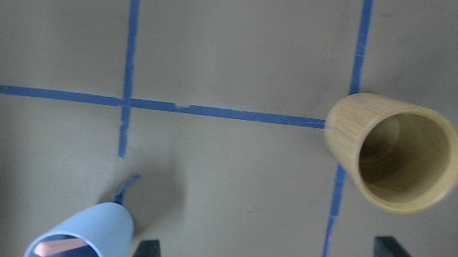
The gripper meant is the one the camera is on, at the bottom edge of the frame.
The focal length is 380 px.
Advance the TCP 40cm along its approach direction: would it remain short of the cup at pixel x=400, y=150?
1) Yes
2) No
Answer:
2
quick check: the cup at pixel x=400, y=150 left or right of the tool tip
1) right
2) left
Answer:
1
